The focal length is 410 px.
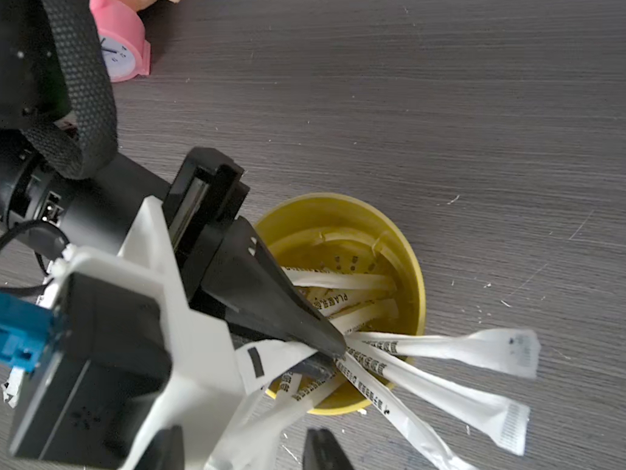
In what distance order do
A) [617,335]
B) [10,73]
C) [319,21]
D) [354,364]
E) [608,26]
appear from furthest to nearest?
1. [319,21]
2. [608,26]
3. [617,335]
4. [354,364]
5. [10,73]

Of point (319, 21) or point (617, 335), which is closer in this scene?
point (617, 335)

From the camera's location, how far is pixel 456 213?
1.255 ft

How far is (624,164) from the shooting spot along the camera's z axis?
36.5cm

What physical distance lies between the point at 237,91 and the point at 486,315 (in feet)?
1.05

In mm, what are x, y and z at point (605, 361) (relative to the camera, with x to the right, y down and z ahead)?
(211, 86, 345)

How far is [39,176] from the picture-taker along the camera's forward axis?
15.0cm

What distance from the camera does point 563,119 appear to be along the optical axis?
14.95 inches

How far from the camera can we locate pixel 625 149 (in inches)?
14.44

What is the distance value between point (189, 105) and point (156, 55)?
8.8 cm

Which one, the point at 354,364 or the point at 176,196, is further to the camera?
the point at 354,364

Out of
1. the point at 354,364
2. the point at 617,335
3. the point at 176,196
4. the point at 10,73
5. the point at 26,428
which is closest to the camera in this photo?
the point at 26,428

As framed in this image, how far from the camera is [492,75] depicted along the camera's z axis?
398mm

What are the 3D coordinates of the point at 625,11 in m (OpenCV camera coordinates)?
(0.260, -0.178, 0.386)

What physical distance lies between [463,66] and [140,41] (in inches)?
13.47

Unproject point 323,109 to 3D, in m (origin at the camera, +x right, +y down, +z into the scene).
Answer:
(0.008, -0.122, 0.425)

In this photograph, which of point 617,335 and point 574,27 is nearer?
point 617,335

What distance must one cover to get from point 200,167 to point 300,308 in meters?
0.07

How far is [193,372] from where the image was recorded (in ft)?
0.32

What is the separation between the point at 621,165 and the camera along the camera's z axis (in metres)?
0.36

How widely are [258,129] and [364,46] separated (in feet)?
0.45

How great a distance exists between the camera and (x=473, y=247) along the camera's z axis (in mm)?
376

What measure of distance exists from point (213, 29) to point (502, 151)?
0.34 meters
